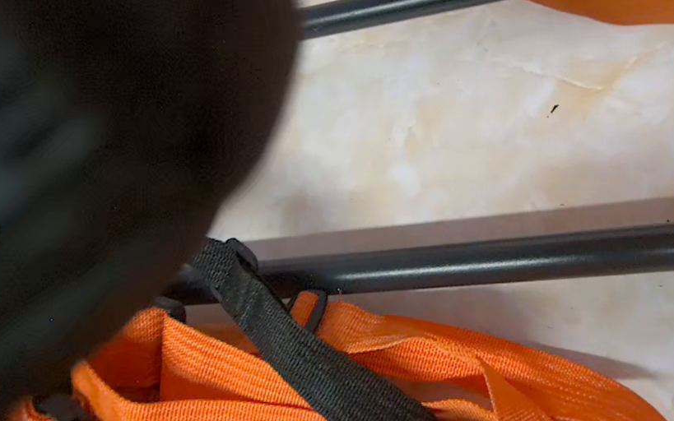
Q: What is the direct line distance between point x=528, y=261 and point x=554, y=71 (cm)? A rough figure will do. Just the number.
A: 12
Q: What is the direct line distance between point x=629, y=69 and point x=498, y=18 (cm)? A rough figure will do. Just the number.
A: 9
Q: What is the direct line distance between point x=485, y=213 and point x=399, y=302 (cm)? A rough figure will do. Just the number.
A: 6
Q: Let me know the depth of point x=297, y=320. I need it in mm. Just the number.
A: 273
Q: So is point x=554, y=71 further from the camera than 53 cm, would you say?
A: Nope.
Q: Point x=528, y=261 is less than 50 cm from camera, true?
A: Yep.
